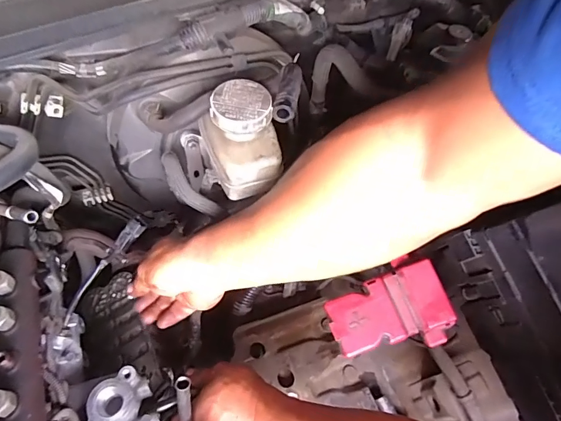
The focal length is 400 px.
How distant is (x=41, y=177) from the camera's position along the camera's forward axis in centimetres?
41.2

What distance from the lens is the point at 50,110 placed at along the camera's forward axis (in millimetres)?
473

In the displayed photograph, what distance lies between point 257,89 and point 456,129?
0.606 feet

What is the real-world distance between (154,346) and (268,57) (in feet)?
1.251

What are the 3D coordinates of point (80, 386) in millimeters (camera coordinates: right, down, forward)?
(-212, 186, 413)

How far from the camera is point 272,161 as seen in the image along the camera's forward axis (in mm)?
368

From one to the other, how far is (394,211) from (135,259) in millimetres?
438

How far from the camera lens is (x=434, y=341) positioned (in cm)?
33.8

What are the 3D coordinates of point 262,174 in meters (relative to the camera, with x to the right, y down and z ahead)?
(-0.017, -0.034, 0.375)

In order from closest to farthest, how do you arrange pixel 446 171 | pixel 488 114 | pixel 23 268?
1. pixel 488 114
2. pixel 446 171
3. pixel 23 268

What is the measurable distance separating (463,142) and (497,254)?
6.19 inches

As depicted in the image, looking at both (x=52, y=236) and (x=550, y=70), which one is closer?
(x=550, y=70)

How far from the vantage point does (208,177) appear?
16.34 inches

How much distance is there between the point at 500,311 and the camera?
0.364 m

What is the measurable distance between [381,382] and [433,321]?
0.219m

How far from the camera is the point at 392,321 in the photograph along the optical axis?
33.1cm

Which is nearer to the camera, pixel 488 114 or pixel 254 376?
pixel 488 114

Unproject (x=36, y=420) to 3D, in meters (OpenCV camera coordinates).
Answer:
(-0.193, 0.165, 0.306)

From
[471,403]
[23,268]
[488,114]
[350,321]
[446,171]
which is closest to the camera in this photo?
[488,114]

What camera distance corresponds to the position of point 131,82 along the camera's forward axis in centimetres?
39.7

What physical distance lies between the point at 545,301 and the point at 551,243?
1.86 inches

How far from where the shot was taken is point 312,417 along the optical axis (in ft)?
1.189

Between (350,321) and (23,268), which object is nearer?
(350,321)
